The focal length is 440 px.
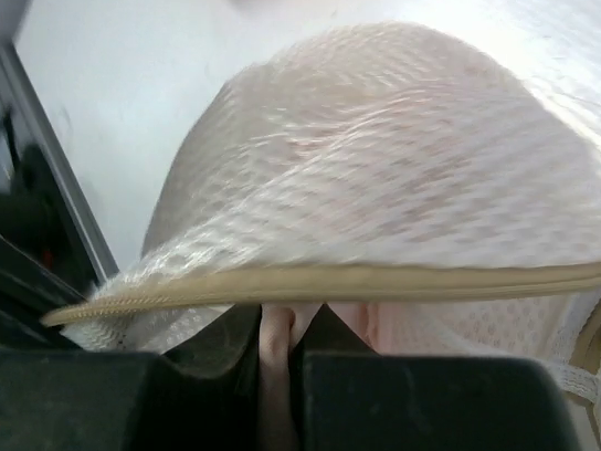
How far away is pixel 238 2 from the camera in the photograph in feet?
0.96

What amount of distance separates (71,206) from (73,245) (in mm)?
39

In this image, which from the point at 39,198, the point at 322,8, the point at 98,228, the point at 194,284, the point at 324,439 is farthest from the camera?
the point at 39,198

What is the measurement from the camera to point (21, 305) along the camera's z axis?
0.08m

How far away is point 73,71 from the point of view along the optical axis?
1.411ft

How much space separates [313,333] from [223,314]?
0.076ft

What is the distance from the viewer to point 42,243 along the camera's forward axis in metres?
0.41

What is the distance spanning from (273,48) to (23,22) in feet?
1.36

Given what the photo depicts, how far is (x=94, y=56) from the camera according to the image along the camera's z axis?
0.41 metres

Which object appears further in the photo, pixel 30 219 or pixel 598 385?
pixel 30 219

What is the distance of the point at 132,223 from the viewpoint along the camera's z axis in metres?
0.36

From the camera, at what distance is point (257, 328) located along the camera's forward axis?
3.58 inches

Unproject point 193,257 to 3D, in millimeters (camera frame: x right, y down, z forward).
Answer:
(-21, 6, 87)

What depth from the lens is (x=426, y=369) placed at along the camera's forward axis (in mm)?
33

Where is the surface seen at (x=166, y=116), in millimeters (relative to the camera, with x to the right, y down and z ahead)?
(-104, -84, 335)

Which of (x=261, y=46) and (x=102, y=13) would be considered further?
(x=102, y=13)

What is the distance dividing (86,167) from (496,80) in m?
0.36

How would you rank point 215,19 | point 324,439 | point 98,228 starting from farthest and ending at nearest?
point 98,228
point 215,19
point 324,439

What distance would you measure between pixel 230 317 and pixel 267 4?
24.1 centimetres

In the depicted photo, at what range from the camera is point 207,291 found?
0.08 meters

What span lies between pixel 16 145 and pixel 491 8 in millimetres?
509

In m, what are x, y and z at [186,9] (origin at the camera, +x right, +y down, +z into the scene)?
(-0.087, -0.164, 0.326)

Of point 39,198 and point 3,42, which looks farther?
point 3,42
